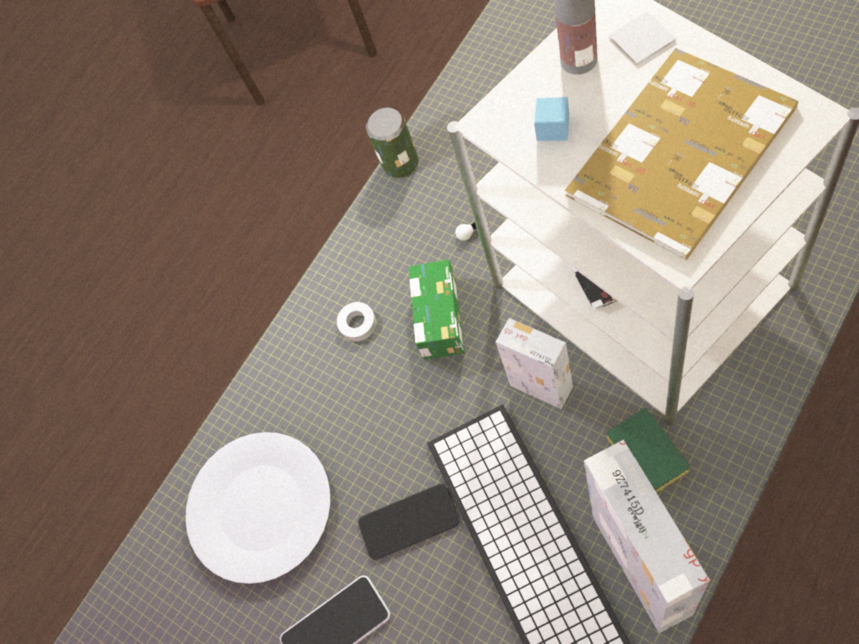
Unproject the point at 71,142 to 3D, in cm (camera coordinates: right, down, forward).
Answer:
(-114.6, -57.7, 295.4)

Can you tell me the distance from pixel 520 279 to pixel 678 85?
0.492 meters

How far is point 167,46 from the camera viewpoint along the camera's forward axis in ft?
9.986

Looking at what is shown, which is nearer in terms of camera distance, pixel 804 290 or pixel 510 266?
pixel 804 290

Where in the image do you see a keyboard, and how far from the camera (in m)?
(523, 535), 1.308 m

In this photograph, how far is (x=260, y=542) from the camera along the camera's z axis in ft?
4.572

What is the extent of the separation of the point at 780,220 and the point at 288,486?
31.72 inches

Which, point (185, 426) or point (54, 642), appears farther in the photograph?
point (185, 426)

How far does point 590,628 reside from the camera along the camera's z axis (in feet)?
4.068

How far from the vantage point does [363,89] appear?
2.807m

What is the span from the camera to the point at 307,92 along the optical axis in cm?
284.6

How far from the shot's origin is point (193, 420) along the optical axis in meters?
2.459

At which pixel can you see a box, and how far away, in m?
(535, 363), 1.256 m

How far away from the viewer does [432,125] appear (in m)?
1.654

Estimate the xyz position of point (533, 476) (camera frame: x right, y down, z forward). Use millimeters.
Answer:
(152, 226, 1343)

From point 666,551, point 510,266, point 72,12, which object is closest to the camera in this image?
point 666,551

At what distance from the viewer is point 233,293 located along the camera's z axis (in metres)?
2.599

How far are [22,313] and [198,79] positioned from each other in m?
0.915

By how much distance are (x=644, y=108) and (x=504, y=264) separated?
0.494 metres
